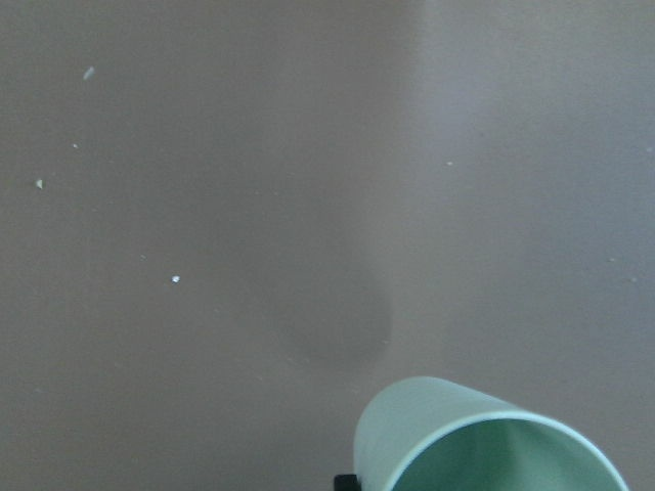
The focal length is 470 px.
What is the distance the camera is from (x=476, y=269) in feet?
0.82

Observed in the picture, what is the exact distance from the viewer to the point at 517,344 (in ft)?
0.84

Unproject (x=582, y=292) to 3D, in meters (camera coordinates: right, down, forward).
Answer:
(0.138, 0.024, 0.257)

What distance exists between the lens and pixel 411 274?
24.8 centimetres

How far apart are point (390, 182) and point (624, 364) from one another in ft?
0.54

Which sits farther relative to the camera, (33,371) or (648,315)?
(648,315)

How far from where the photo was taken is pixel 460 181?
0.25 metres

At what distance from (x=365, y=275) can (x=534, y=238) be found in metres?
0.09

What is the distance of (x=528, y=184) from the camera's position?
9.93 inches

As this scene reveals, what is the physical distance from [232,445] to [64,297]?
11.0 centimetres

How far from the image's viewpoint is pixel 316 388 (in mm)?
244

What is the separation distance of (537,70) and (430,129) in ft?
0.22

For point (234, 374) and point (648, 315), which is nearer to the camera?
point (234, 374)

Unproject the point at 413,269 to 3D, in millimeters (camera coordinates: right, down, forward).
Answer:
(45, 11, 248)

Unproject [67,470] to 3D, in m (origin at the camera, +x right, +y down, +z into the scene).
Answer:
(-0.128, 0.109, 0.232)

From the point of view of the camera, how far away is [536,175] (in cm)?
25.3

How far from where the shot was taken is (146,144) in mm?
231

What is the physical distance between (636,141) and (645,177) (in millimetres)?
20

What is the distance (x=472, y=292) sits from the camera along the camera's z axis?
0.824ft

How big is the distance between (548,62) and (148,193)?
21.7cm
